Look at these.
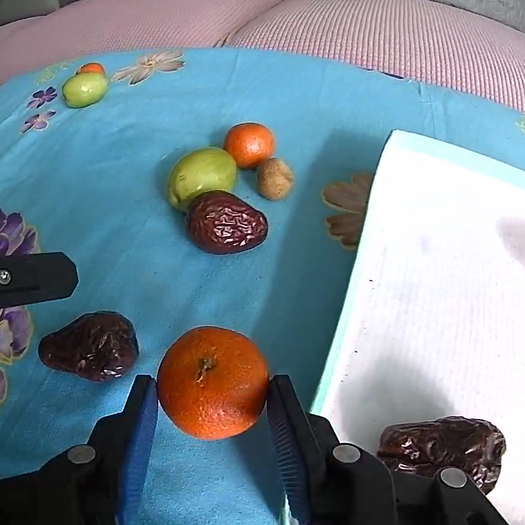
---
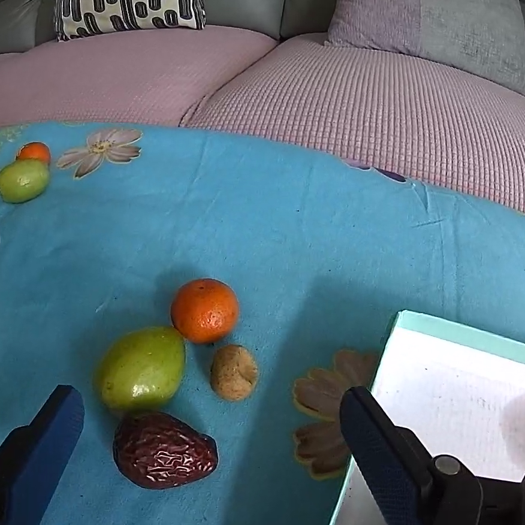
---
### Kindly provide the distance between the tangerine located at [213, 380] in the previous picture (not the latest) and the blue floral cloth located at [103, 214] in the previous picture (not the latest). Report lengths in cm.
17.2 centimeters

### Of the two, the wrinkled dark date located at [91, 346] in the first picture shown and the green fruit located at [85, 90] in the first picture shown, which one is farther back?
the green fruit

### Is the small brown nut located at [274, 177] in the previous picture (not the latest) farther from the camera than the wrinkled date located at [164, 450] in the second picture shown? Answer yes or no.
yes

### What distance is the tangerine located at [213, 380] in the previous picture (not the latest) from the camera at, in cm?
10.9 centimeters

